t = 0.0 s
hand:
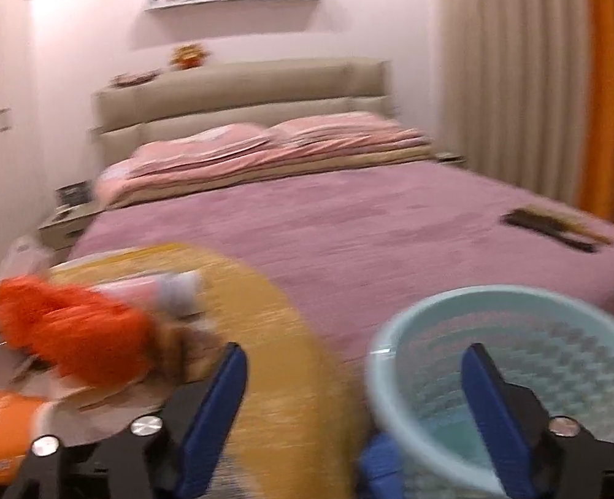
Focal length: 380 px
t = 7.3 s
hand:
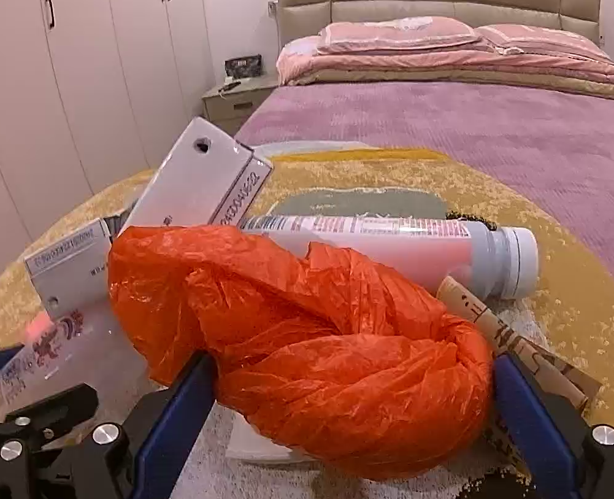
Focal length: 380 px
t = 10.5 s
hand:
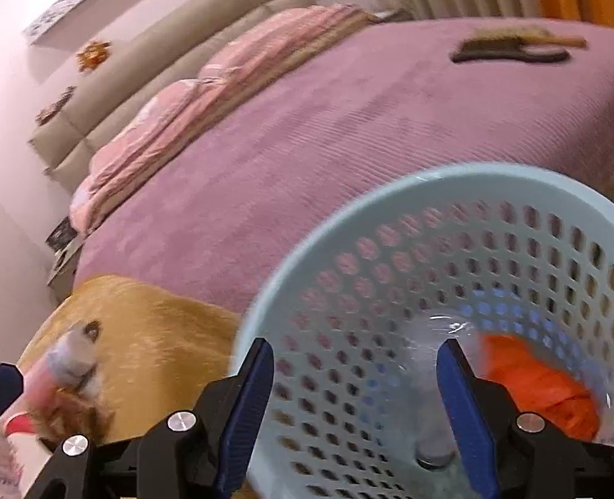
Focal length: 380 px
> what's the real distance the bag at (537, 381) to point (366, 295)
Around 0.16 m.
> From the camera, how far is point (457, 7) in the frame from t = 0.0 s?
2.03 m or so.
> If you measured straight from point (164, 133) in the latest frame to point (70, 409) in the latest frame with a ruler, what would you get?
Straight line: 1.47 m.
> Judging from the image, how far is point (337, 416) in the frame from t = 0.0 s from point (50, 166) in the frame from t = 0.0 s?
Approximately 2.62 m.
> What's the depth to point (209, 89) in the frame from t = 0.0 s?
That's 2.05 m.
